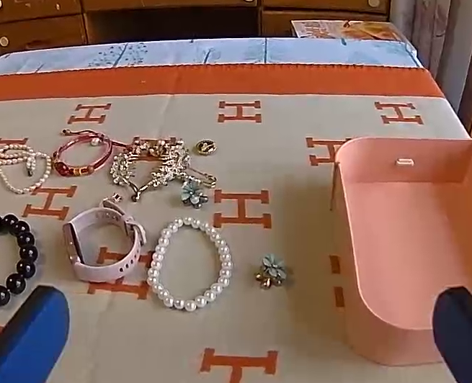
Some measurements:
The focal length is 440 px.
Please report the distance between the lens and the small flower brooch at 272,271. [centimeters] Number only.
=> 30
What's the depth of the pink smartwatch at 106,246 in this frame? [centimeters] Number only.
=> 33
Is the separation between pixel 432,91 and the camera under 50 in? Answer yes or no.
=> yes
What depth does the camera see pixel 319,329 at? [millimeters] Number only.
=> 272
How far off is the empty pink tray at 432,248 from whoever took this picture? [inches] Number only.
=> 12
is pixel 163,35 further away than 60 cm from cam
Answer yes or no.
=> yes
